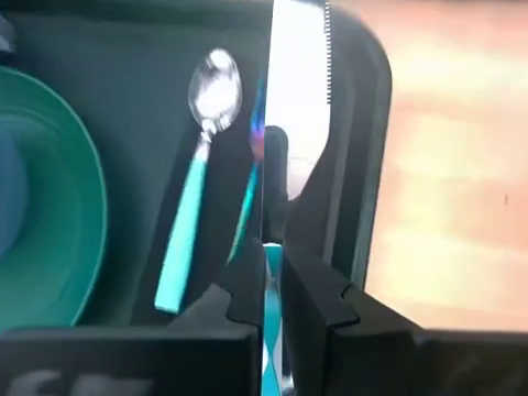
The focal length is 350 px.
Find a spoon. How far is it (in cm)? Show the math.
Location: (213, 86)
Opposite edges: (181, 303), (222, 50)
Size in the image = √((222 - 181)² + (303 - 50)²) = 256 px
Physical size ≈ 21.0 cm
Distance = focal length × physical size / size in the image = 350 × 21.0 / 256 = 28.7 cm
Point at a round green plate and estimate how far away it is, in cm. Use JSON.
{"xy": [33, 290], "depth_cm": 27.9}
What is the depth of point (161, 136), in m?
0.294
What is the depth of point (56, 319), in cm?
26.4
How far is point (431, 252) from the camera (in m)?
0.250
